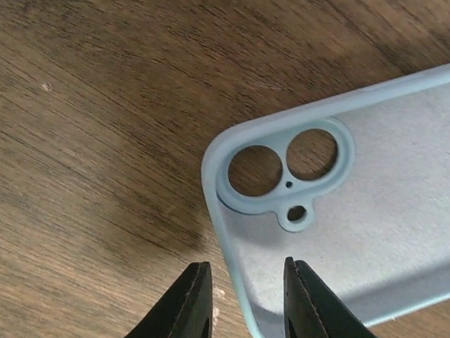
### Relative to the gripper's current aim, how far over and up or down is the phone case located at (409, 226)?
56 millimeters right and 1 millimeter up to line up with the phone case.

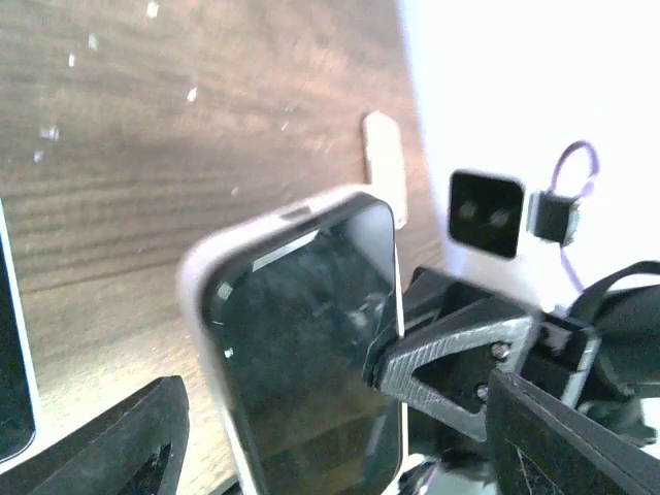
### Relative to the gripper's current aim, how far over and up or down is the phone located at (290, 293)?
13 millimeters left and 11 millimeters up to line up with the phone located at (290, 293).

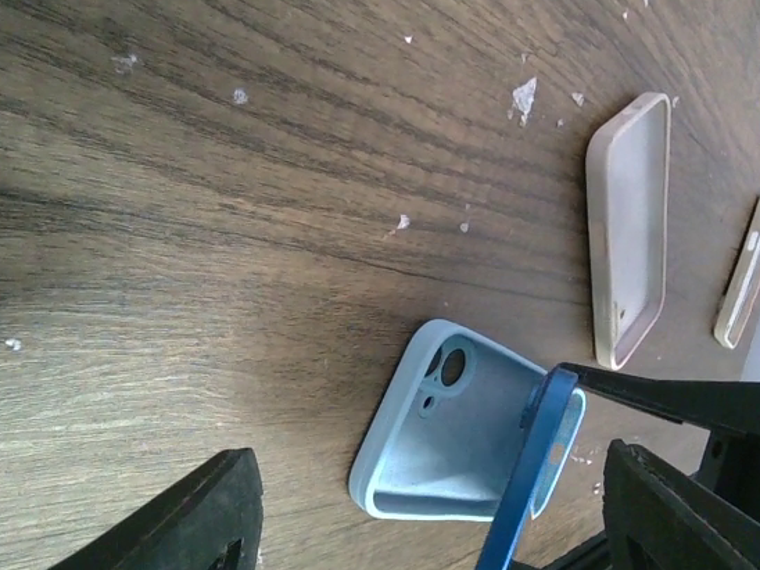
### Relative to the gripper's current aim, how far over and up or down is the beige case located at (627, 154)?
107 millimeters right and 10 millimeters up to line up with the beige case located at (627, 154).

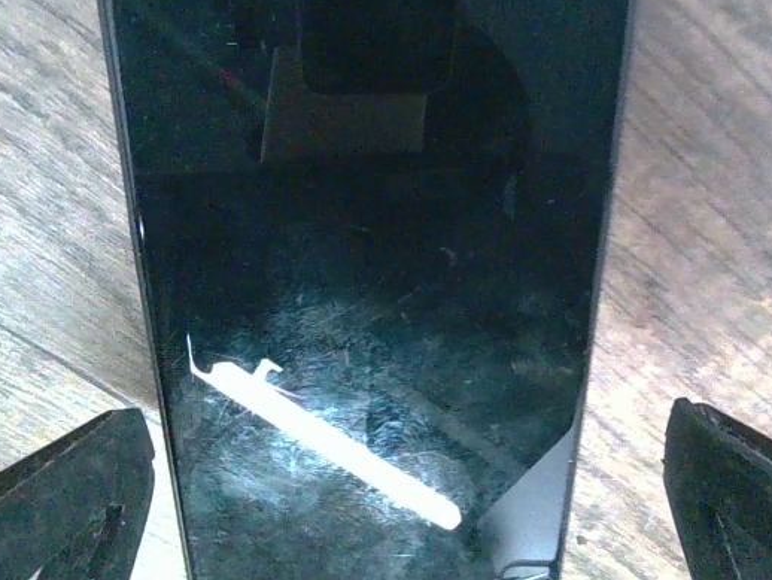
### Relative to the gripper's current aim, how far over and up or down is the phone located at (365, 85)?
6 millimeters left and 55 millimeters up to line up with the phone.

